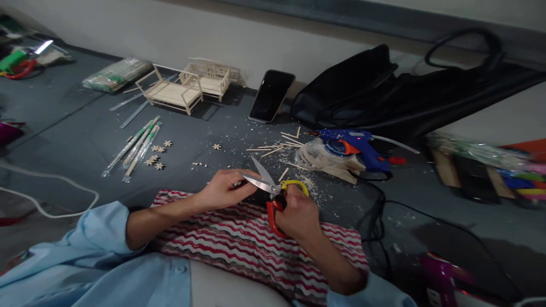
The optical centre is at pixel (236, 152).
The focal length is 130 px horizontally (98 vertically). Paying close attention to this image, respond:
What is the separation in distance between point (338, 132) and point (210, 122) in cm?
31.9

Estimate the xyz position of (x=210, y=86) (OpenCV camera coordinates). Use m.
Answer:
(-0.083, -0.280, 0.430)

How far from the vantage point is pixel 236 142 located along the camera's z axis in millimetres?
379

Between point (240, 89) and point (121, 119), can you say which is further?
point (240, 89)

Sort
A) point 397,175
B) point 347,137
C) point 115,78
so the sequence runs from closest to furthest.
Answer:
point 347,137 → point 397,175 → point 115,78

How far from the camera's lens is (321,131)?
0.800ft

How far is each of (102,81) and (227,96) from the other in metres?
0.383

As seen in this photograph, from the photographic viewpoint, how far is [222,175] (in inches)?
8.59

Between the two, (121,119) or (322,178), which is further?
(121,119)

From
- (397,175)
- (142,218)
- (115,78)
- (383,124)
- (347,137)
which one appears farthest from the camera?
(115,78)

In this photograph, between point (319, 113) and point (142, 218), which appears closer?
point (142, 218)

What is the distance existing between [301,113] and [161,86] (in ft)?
1.440

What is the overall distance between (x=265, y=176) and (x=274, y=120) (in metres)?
0.276

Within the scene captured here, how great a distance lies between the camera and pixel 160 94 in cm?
39.2

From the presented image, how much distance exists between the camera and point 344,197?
1.068 ft

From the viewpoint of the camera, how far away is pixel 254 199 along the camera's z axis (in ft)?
0.996

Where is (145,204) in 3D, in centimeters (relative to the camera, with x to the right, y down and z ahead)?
(-18.9, 14.2, 28.2)

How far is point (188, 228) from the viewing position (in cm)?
26.1

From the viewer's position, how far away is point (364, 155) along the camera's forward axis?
233 mm

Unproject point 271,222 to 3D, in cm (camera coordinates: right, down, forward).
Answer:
(6.1, 15.8, 23.2)

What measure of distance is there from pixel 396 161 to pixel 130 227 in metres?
0.661

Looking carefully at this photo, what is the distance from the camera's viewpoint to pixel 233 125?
1.342 feet

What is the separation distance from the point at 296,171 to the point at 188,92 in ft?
1.386
